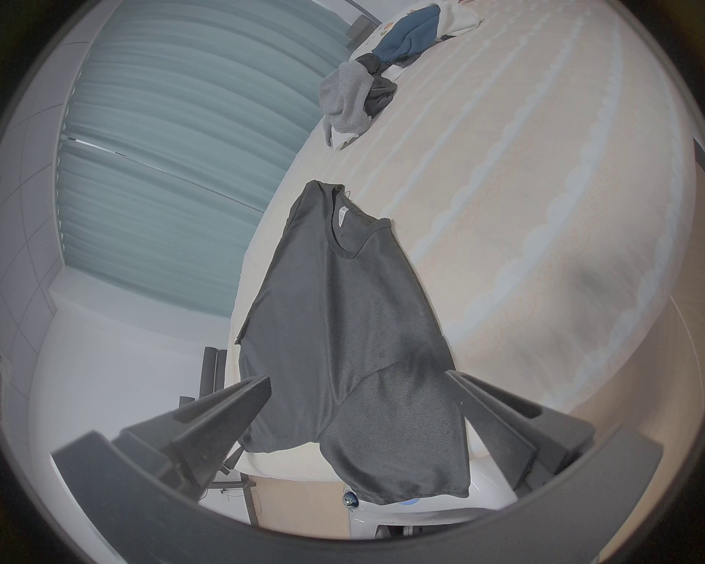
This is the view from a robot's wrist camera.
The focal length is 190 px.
Weighing the spot at <223, 336> against the spot at <464, 259> for camera distance, the nearer is the spot at <464, 259>.
The spot at <323, 369> is farther from the camera than the spot at <441, 200> by 5.9 cm.
The picture puts the spot at <213, 312> at a depth of 224.3 cm.
The direct distance between the spot at <213, 312> and the spot at <223, 336> works out to 37.3 cm.
As far as I can tell, the spot at <393, 376> is 14.4 cm from the camera.
